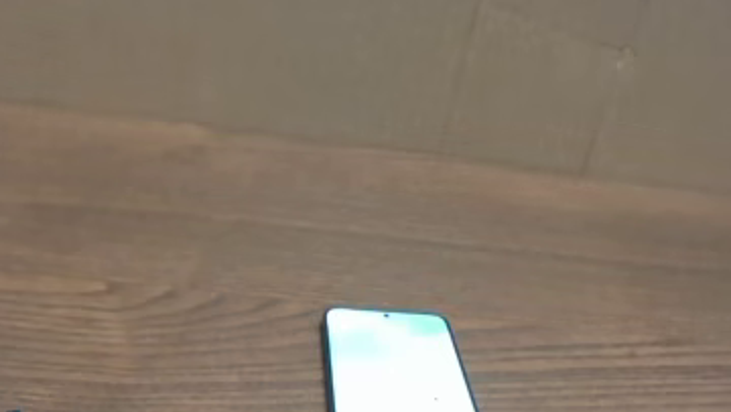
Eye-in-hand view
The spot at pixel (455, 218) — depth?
53.4 cm

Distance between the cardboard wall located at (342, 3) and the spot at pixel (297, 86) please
8.4 cm

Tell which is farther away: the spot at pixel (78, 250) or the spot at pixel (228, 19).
the spot at pixel (228, 19)

